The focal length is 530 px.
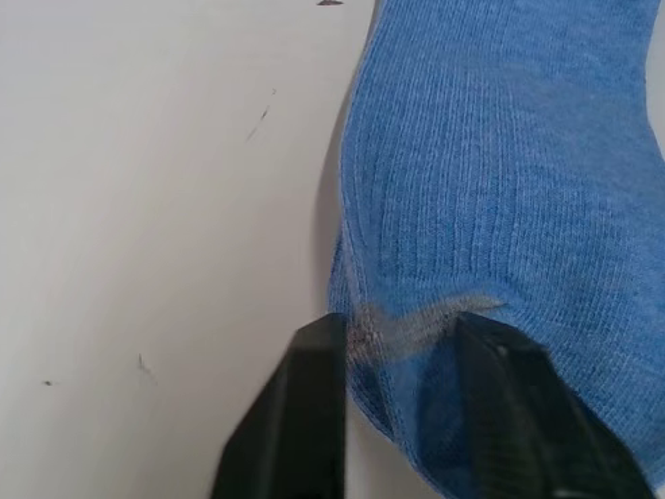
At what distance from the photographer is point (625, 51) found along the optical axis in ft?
0.46

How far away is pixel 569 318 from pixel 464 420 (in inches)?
1.23

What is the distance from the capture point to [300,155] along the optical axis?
130 mm

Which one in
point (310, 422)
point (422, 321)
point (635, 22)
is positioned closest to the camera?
point (310, 422)

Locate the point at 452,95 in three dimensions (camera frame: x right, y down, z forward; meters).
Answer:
(0.027, -0.035, 0.121)

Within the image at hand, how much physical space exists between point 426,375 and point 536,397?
0.03 meters

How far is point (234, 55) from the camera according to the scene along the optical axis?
14.0 centimetres

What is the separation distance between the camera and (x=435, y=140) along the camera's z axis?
0.372 feet

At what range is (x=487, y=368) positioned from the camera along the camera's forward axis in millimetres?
77

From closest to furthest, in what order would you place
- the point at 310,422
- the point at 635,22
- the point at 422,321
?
1. the point at 310,422
2. the point at 422,321
3. the point at 635,22

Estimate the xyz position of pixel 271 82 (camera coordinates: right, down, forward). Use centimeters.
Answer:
(-1.5, -4.2, 13.8)

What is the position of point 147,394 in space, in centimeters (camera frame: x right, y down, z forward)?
(-3.6, 2.8, 10.4)

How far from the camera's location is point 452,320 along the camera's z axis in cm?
9.6

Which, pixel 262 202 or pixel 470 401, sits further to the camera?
pixel 262 202

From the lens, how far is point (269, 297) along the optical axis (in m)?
0.11

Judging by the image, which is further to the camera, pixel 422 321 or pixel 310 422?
pixel 422 321

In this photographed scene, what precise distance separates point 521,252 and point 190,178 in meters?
0.07

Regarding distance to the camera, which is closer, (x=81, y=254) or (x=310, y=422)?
(x=310, y=422)

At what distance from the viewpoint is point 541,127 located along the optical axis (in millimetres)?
119

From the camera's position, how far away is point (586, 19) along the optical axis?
0.459ft

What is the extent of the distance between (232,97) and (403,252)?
0.207 ft

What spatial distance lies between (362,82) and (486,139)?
1.22 inches

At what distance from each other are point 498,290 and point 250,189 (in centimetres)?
6.0
